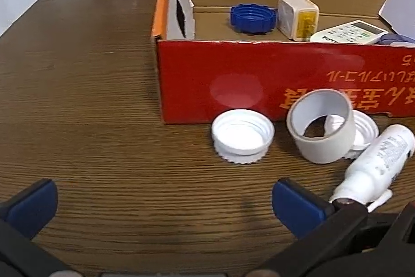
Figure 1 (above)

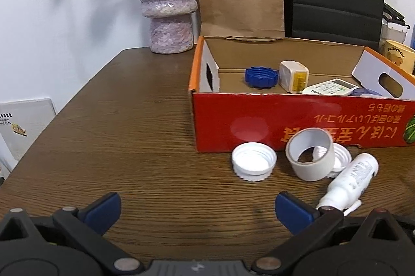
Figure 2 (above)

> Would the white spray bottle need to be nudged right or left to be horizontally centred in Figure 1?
left
